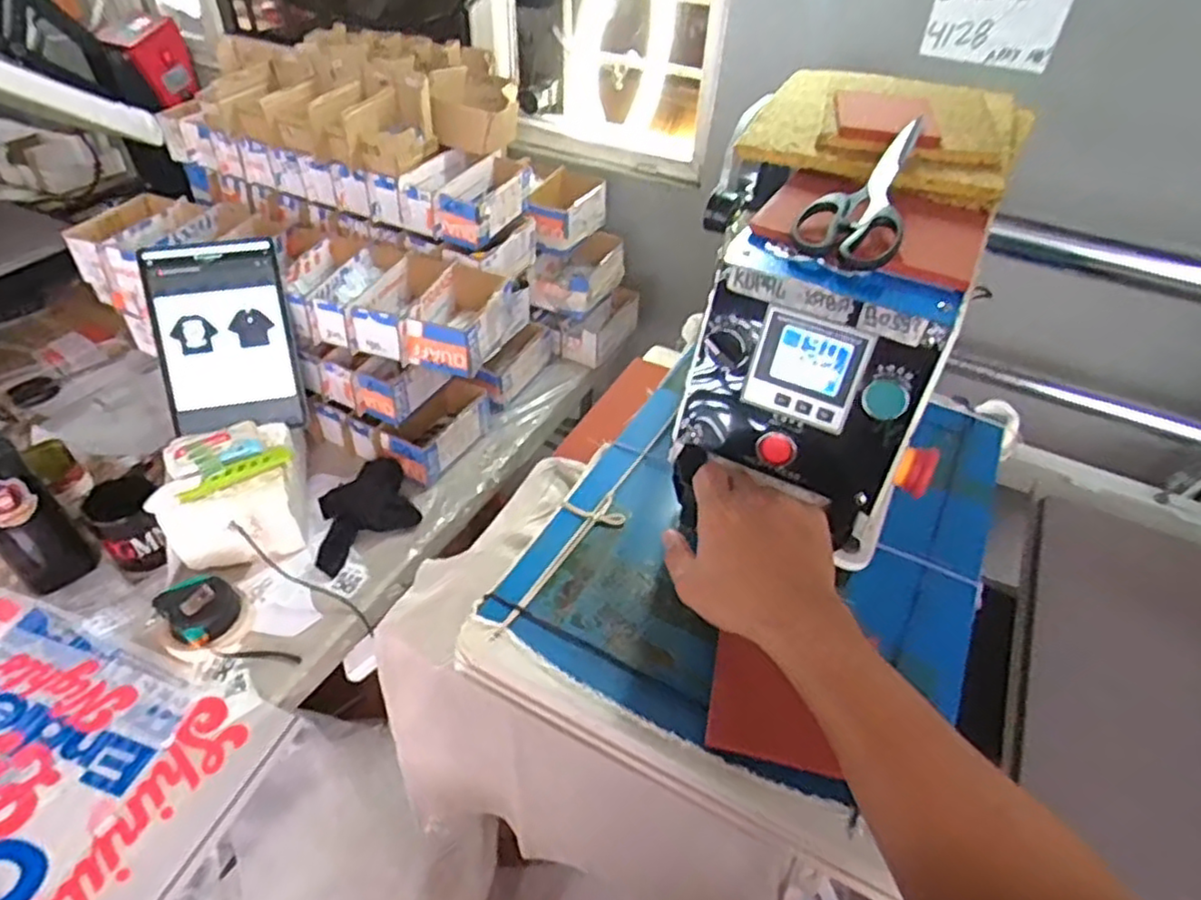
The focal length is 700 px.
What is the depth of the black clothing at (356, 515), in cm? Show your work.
Edges: (316, 566), (414, 504)
Physical size ≈ 15.3 cm
Apparent size = √((414 - 316)² + (566 - 504)²) = 116 px
Depth = focal length · physical size / apparent size = 700 · 15.3 / 116 = 92.3 cm
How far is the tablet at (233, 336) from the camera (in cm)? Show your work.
Edges: (205, 242), (240, 422)
Physical size ≈ 23.7 cm
Apparent size = √((240 - 205)² + (422 - 242)²) = 183 px
Depth = focal length · physical size / apparent size = 700 · 23.7 / 183 = 90.7 cm
